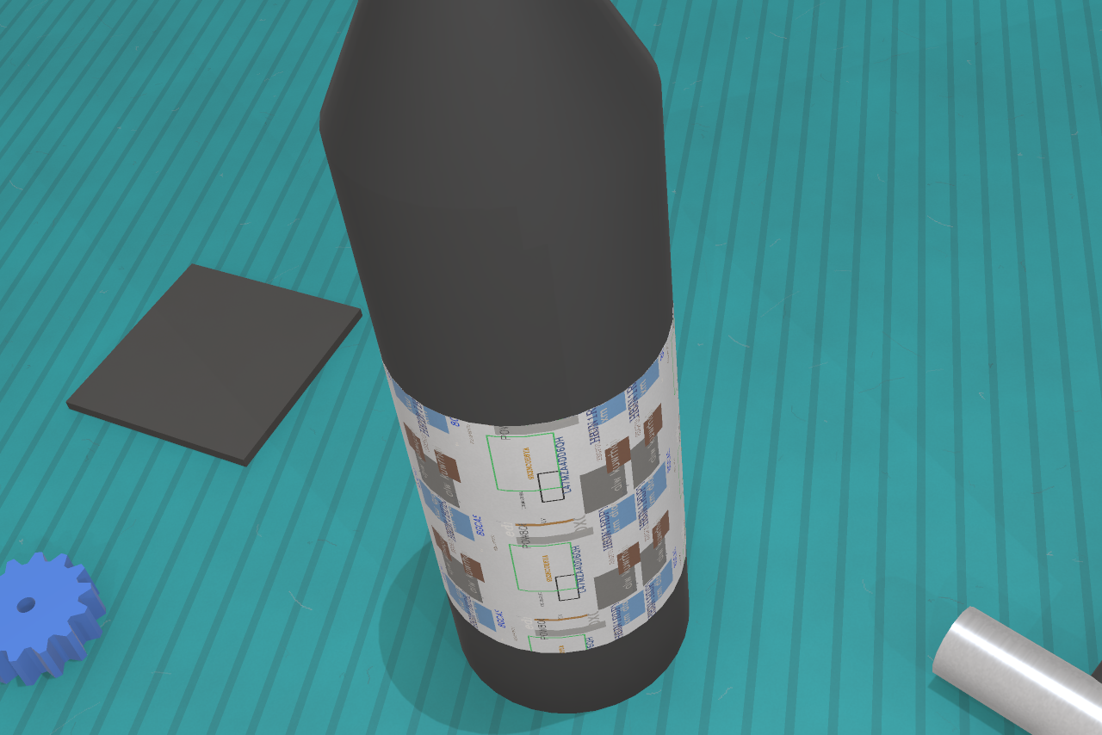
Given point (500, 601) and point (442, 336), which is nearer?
point (442, 336)

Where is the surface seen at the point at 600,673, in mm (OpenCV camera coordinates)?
(17, 105, 470)

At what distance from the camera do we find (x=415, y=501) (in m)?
0.561

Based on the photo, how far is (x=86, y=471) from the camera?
1.941 feet

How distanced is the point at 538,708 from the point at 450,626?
51mm

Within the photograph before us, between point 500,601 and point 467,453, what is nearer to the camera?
point 467,453

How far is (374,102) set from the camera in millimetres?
322

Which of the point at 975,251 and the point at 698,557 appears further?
the point at 975,251

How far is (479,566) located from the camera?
432mm

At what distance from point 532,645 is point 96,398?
0.266m

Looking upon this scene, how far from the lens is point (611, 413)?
1.256ft

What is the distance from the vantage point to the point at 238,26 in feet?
2.733

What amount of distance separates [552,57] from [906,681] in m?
0.277

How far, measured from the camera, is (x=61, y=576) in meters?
0.531

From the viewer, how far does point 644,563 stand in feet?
1.445

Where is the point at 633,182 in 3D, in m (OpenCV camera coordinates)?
(0.020, -0.045, 0.337)

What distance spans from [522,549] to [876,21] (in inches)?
18.47

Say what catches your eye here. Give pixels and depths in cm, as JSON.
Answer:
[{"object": "gear", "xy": [46, 616], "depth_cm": 51.8}]
